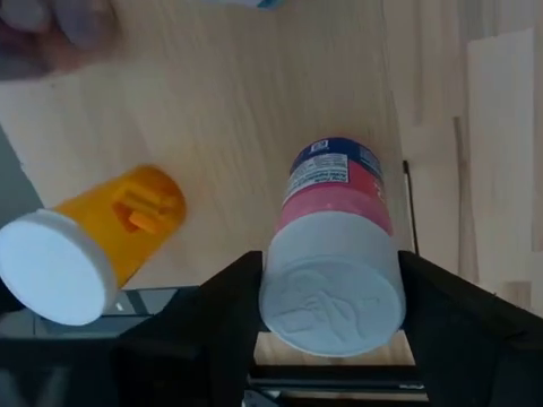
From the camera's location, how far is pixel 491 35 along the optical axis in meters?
0.239

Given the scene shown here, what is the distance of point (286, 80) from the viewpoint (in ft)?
0.486

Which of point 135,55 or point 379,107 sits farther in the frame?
point 135,55

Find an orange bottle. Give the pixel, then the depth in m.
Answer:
(96, 242), 0.134 m

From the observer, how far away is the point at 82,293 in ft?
0.444

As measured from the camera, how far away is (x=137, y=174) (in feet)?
0.591

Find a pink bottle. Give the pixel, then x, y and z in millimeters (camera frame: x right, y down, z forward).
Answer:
[335,215], at (18, 3, 99)

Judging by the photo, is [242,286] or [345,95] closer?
[242,286]

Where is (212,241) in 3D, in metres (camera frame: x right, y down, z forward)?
(-0.030, 0.020, 0.193)

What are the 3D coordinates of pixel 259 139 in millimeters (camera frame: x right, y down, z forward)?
(-5, -28, 162)

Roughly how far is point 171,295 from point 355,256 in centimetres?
15.8

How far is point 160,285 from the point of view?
0.216 meters

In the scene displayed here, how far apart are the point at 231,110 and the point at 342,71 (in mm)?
50

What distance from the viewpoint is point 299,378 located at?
410 millimetres

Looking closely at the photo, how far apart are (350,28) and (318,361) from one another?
0.369 metres

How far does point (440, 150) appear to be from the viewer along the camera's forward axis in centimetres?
28.0

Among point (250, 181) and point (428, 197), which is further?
point (428, 197)

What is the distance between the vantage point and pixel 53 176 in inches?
8.00
